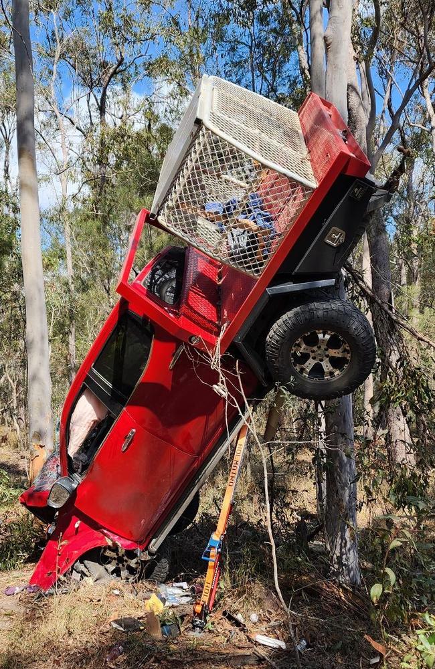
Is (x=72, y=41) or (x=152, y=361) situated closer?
(x=152, y=361)

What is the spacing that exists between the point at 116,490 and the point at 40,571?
38.3 inches

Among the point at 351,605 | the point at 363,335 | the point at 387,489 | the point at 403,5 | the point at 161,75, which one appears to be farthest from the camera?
the point at 161,75

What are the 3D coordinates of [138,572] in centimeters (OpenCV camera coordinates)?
(-67, 203, 472)

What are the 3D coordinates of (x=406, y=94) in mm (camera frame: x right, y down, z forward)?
(2820, -3578, 8297)

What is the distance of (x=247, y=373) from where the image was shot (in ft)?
14.0

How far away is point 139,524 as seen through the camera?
182 inches

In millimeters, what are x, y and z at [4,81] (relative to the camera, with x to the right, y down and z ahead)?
(-8406, -9963, 21938)

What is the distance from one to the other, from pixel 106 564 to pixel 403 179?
71.9 feet

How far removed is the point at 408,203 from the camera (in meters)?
26.7

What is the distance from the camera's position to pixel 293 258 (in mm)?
3545

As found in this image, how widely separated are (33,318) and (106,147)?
445 inches

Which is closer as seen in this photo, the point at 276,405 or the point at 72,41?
the point at 276,405

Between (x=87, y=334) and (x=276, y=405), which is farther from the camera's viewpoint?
(x=87, y=334)

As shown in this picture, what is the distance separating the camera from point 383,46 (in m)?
15.7

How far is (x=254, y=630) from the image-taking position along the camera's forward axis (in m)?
4.03

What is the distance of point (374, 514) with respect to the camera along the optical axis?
15.8ft

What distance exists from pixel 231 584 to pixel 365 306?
294 cm

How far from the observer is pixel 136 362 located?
4.35 metres

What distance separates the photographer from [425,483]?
179 inches

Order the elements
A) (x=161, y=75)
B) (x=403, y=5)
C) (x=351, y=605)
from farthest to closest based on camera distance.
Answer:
1. (x=161, y=75)
2. (x=403, y=5)
3. (x=351, y=605)

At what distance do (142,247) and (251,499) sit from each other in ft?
40.5

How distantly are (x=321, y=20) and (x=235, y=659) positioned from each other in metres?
6.11
